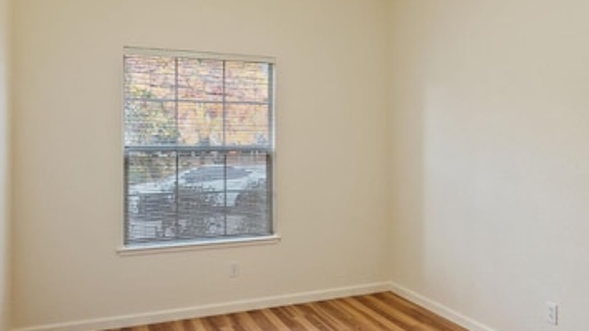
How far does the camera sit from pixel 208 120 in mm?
3857

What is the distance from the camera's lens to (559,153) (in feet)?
9.04

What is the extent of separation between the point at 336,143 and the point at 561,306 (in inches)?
83.0

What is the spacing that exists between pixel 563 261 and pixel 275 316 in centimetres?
206

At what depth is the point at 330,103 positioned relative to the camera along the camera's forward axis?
4190mm

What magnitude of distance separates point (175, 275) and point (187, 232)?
1.09 feet

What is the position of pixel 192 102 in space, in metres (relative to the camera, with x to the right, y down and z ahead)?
(-0.78, -0.49, 3.81)

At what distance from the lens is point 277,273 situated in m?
4.06

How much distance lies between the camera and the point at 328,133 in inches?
165

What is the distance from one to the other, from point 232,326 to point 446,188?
6.19 feet

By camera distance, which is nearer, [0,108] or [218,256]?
[0,108]

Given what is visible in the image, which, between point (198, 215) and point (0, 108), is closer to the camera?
point (0, 108)

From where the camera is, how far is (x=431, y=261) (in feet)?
12.7

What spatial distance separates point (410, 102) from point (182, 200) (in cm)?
203

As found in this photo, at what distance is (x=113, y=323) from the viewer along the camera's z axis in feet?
11.8

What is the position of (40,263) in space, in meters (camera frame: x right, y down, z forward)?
(-1.72, 0.66, 3.41)

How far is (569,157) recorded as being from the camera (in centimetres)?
269

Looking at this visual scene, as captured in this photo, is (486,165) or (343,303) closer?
(486,165)

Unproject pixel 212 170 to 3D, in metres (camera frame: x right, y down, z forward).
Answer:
(-0.64, 0.04, 3.90)

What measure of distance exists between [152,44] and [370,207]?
2244mm

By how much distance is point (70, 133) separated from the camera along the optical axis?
11.4ft
